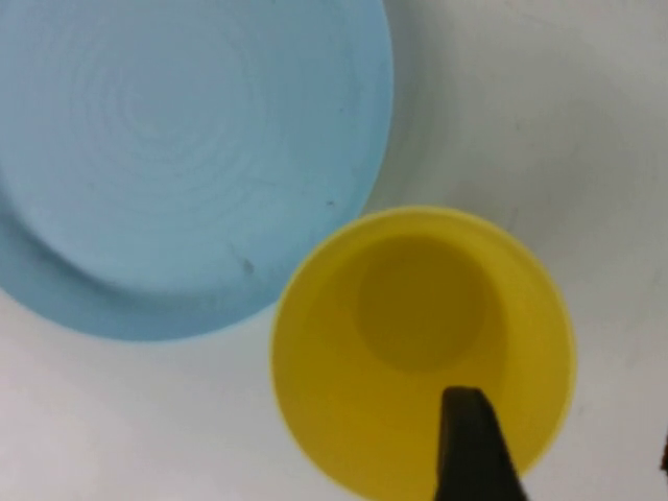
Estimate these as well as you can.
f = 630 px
Prompt: Can you measure the plate near (179, 157) to the spot at pixel (568, 375) (millimeters)? Just the number.
Response: 181

Prompt: In terms of distance to the camera, which is greater: the spot at pixel (157, 81) or the spot at pixel (568, 375)?
Response: spot at pixel (157, 81)

Prompt: Is the spot at pixel (142, 133) more than 200 millimetres from where the picture was taken? Yes or no?
Response: Yes

Prompt: quick q: the plate near (179, 157) under 500 millimetres from the cam? Yes or no?
Response: Yes

